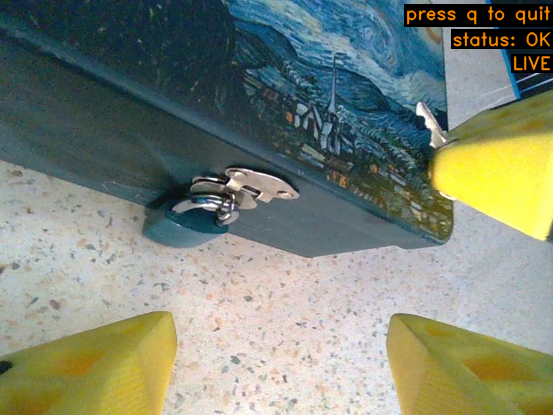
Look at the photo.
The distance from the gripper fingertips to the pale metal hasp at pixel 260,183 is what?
41 millimeters

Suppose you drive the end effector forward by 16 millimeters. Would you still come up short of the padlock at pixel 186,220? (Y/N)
Y

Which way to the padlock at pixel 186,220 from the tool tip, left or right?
left

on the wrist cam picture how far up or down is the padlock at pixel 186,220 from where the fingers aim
up: 16 millimeters

